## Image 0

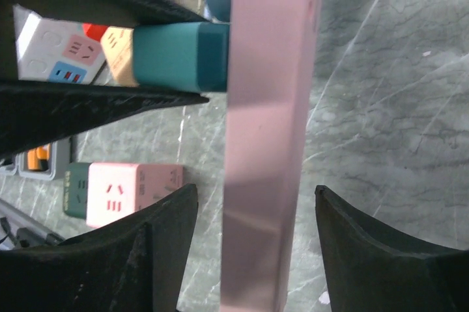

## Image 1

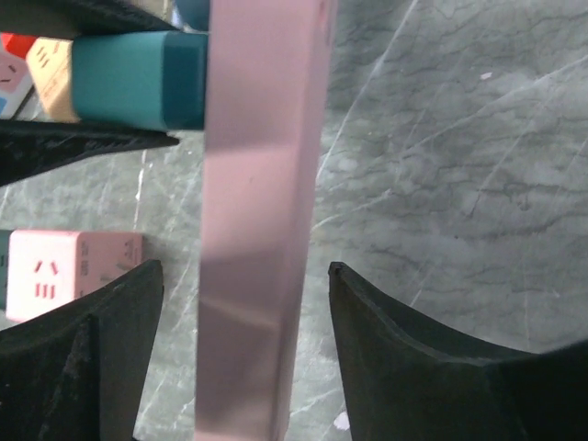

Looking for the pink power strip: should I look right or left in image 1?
Left.
